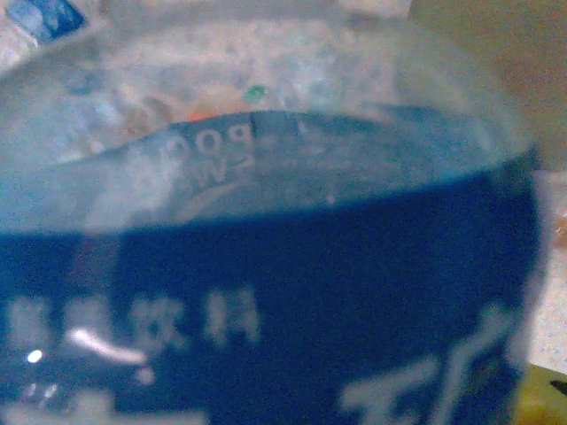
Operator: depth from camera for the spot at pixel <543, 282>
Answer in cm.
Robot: Roughly 29.7 cm.
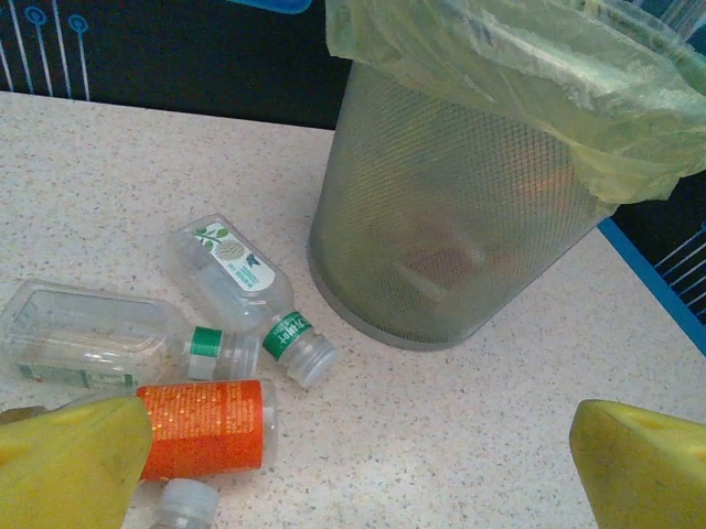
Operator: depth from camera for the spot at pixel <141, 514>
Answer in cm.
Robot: Roughly 26.5 cm.
